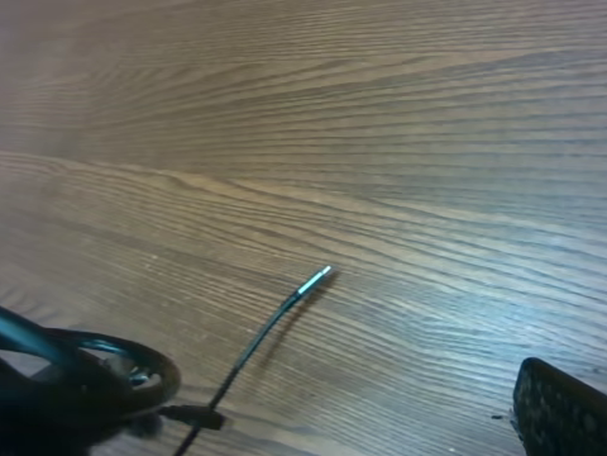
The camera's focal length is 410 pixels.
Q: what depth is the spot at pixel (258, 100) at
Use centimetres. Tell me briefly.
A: About 38.3 centimetres.
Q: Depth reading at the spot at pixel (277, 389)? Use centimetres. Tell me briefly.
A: Maybe 28.9 centimetres.
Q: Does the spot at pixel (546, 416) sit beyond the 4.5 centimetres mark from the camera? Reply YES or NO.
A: YES.
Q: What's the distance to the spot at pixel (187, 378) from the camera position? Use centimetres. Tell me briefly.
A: Looks like 32.7 centimetres.
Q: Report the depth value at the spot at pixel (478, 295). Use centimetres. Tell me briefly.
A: About 24.6 centimetres from the camera.
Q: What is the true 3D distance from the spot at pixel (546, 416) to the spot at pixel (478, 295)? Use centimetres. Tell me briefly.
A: Best guess: 17.2 centimetres.
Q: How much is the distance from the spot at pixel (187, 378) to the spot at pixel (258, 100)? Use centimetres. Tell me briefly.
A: ~24.8 centimetres
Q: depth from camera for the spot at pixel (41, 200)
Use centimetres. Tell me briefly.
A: Close to 50.2 centimetres.
